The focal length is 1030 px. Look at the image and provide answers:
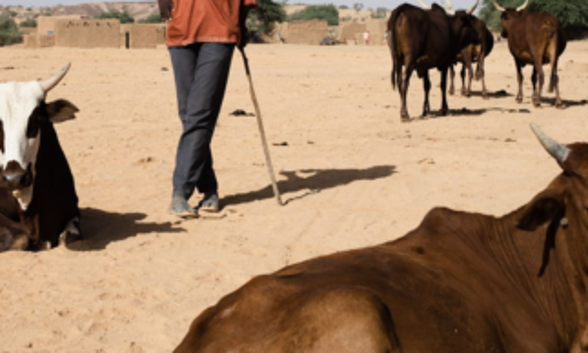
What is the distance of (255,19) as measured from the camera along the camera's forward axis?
61.2m

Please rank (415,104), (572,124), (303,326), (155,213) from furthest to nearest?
(415,104)
(572,124)
(155,213)
(303,326)

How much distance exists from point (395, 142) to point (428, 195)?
3862 mm

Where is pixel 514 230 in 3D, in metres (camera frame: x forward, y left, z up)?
(5.02, -1.04, -0.26)

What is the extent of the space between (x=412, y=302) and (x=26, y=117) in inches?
168

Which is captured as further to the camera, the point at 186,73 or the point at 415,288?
the point at 186,73

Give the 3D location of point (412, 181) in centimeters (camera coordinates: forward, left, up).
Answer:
(1030, -116, -4)

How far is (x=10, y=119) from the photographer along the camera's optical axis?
24.4ft

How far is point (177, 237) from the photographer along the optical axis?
26.7 feet

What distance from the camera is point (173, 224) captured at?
864 cm

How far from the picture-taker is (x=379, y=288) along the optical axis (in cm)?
416

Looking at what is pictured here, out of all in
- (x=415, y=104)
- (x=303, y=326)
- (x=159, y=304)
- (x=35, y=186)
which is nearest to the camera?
(x=303, y=326)

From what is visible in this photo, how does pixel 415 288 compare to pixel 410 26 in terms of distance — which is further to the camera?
pixel 410 26

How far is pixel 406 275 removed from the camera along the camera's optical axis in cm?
433

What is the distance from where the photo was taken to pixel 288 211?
9.08 metres

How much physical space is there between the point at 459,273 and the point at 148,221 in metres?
4.69

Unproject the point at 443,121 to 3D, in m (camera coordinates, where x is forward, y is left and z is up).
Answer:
(16.10, -2.28, 0.86)

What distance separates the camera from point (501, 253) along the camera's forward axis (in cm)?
492

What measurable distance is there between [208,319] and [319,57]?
110 feet

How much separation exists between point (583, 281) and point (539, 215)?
37 cm

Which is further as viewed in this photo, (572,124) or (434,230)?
(572,124)

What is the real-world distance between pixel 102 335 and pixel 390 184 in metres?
4.91

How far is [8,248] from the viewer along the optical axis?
300 inches
